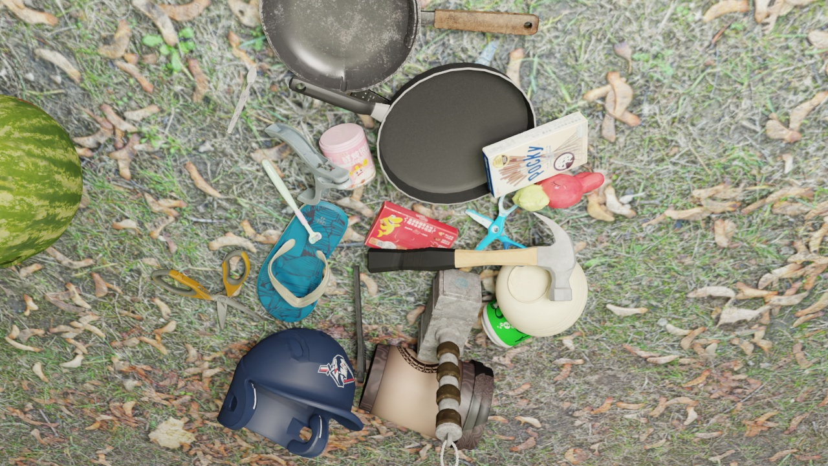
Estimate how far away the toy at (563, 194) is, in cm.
88.0
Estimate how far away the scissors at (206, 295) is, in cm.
109.1
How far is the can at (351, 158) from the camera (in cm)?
87.0
